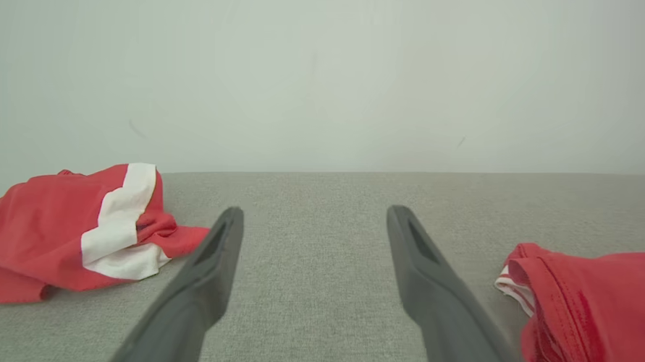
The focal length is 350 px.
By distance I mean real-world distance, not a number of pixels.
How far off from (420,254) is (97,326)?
0.250 metres

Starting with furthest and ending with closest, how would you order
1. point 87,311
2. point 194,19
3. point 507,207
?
point 194,19 > point 507,207 > point 87,311

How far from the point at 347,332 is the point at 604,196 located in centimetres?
38.0

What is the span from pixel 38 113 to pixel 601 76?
979 millimetres

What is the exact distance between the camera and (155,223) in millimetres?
303

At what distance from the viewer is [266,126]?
0.625 meters

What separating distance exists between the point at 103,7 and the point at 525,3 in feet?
2.167

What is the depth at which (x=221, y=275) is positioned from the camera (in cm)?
8.4

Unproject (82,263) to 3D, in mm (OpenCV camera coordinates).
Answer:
(-181, 62, 252)

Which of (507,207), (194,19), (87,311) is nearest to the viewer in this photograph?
(87,311)

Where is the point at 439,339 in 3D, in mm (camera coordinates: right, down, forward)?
(25, 34, 74)

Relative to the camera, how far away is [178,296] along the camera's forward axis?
7.4 centimetres

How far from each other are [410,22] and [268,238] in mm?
433

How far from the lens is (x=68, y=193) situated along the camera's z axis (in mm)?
314

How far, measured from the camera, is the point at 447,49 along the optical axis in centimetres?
58.9

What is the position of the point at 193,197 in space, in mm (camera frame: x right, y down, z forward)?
(-153, 20, 410)

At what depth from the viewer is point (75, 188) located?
0.319m

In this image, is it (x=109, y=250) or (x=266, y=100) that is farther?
(x=266, y=100)

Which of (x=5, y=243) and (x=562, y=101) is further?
(x=562, y=101)

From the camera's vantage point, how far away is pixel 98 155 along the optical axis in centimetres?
63.4

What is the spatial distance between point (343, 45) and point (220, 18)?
0.198m

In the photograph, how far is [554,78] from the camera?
2.003ft
